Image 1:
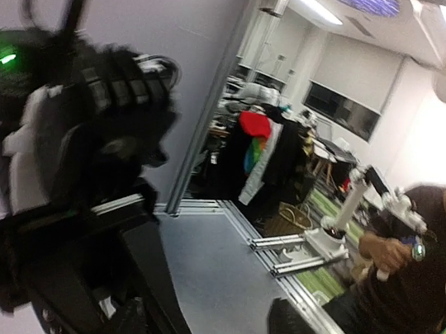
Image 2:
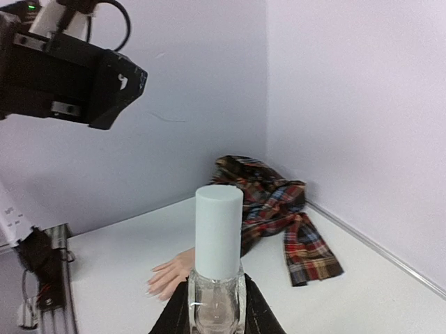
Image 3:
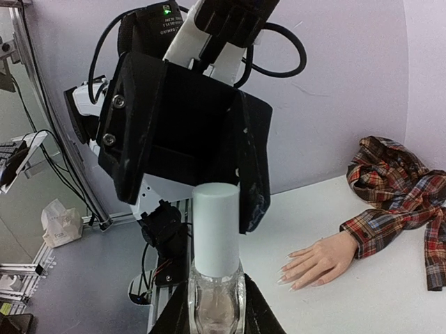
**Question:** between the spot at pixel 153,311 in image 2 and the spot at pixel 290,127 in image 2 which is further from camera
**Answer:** the spot at pixel 290,127 in image 2

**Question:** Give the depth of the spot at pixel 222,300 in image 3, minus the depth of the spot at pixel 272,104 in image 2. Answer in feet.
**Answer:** -2.4 ft

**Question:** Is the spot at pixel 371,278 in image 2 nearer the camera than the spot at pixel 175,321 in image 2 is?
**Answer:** no

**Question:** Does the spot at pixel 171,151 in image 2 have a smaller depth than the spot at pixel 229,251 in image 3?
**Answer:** no

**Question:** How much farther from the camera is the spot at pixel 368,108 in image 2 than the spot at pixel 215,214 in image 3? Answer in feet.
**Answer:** 1.4 ft

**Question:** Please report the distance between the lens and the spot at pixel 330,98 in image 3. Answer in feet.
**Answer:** 1.9 ft

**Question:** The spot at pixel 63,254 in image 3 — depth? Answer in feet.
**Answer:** 2.0 ft

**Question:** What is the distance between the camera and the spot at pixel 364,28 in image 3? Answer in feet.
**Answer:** 1.6 ft

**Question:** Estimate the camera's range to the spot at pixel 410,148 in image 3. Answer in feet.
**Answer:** 2.1 ft

